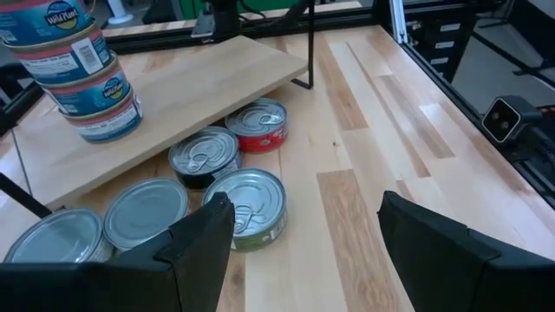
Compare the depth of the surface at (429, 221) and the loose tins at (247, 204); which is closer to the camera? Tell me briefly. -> Going with the surface at (429, 221).
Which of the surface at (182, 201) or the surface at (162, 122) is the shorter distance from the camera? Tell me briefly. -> The surface at (182, 201).
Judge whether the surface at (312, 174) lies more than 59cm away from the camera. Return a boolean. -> false
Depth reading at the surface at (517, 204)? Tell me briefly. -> Roughly 29.5cm from the viewpoint.
